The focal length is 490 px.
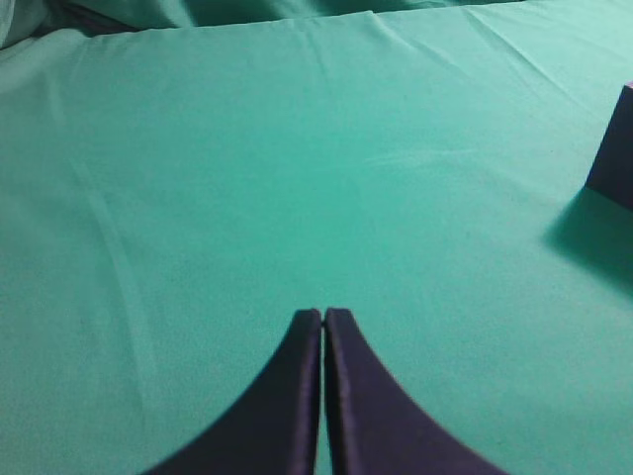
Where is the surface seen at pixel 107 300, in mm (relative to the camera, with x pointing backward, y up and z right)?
(-298, -48, -127)

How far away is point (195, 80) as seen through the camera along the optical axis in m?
0.495

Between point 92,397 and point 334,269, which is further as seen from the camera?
point 334,269

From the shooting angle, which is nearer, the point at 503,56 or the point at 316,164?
the point at 316,164

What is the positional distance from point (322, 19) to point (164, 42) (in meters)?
0.188

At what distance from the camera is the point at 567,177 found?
363 mm

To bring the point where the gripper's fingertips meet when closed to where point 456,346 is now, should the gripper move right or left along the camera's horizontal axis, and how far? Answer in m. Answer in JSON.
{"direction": "right", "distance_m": 0.073}

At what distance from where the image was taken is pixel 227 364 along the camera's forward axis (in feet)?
0.857

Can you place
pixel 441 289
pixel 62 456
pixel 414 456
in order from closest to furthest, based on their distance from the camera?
1. pixel 414 456
2. pixel 62 456
3. pixel 441 289

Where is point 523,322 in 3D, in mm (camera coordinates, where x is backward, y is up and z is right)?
(-272, -56, 115)

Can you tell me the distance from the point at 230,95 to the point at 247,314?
26.1cm

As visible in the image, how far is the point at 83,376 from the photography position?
0.865 ft

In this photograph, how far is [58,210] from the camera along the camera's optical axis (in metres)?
0.357

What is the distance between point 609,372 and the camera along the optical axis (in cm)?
24.8

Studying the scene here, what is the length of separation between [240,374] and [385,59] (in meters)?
0.374

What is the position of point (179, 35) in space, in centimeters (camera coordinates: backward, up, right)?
(-57.3, 21.8, -16.0)

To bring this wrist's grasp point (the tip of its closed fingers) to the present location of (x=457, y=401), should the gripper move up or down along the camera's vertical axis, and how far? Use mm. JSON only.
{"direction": "down", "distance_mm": 56}

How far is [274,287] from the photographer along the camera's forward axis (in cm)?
29.7

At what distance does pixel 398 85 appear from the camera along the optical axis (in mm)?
474

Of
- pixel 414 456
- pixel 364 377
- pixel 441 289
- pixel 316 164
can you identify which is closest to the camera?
pixel 414 456

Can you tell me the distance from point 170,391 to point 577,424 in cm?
19.9

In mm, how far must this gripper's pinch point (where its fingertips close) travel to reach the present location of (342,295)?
170

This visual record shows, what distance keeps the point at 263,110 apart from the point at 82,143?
158 mm

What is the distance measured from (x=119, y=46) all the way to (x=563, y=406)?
1.802ft

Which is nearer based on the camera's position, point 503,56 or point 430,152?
point 430,152

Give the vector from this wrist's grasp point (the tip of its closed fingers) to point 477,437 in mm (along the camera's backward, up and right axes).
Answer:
(-106, -68, 72)

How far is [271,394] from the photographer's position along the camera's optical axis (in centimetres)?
8.0
